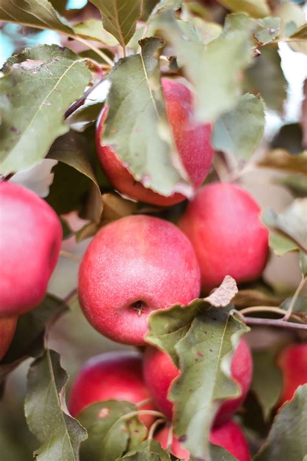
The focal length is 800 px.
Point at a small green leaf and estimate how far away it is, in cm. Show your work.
Location: (241, 128)
Opposite edges: (227, 152), (258, 97)
Span in the image = √((258 − 227)² + (152 − 97)²) = 63 px
Actual span ≈ 3.6 cm
Distance from the camera = focal length × actual span ÷ span in the image = 800 × 3.6 ÷ 63 = 45.7 cm
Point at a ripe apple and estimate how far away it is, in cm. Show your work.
Location: (136, 276)
Opposite edges: (92, 324), (177, 228)
Span in the image = √((177 − 92)² + (324 − 228)²) = 128 px
Actual span ≈ 7.7 cm
Distance from the camera = focal length × actual span ÷ span in the image = 800 × 7.7 ÷ 128 = 48.1 cm
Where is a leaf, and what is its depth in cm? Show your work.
Location: (143, 123)
Opposite edges: (129, 57), (159, 192)
Span in the image = √((159 − 129)² + (192 − 57)²) = 138 px
Actual span ≈ 7.5 cm
Distance from the camera = focal length × actual span ÷ span in the image = 800 × 7.5 ÷ 138 = 43.5 cm
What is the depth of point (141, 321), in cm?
48.1
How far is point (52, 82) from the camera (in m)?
0.459
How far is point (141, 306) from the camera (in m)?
0.489
